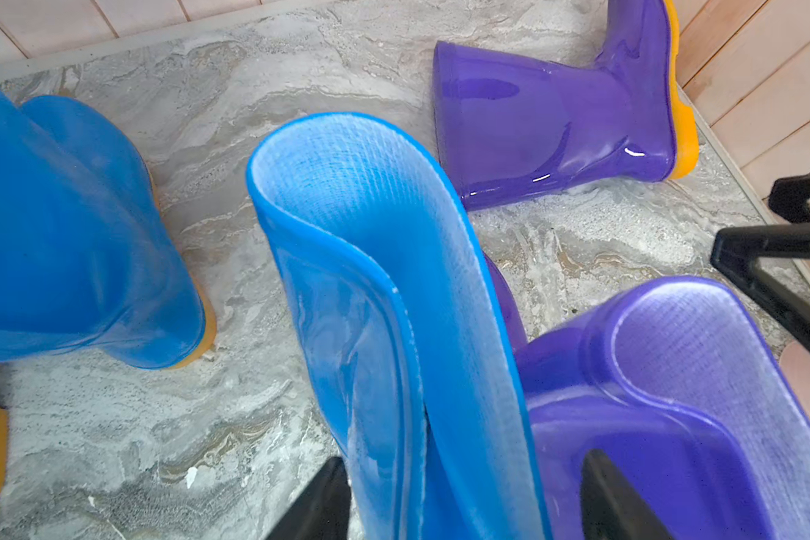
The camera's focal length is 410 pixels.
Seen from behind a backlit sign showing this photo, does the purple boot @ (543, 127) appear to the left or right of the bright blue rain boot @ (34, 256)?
left

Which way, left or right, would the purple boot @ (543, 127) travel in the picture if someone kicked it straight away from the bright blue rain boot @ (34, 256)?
right

